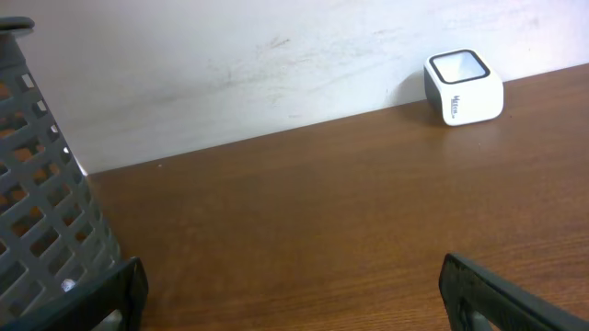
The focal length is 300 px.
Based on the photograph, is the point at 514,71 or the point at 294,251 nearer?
the point at 294,251

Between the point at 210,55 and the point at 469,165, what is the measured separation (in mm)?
481

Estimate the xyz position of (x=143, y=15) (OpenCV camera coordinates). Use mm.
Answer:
(-278, -275, 538)

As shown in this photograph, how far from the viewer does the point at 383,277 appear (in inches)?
11.07

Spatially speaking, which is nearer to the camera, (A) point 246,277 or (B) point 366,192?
(A) point 246,277

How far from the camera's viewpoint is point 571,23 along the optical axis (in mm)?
527

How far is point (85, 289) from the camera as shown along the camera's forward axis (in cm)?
6.9

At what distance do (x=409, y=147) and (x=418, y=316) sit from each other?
0.28m

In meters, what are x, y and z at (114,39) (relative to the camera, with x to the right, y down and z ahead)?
(-0.344, -0.240, 0.562)

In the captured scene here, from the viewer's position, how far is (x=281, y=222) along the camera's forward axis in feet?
1.26

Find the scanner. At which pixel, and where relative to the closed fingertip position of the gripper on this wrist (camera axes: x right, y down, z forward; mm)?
[464, 87], offset (261, -155, 362)

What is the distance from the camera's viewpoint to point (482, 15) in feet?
1.72

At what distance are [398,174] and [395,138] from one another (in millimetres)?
107

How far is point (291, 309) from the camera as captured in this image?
275 millimetres

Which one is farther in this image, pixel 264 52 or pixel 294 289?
pixel 264 52

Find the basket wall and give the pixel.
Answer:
(38, 211)

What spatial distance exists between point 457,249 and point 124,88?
2.124 ft

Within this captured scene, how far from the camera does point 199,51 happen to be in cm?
56.8

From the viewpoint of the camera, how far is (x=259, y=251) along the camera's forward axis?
0.35 metres
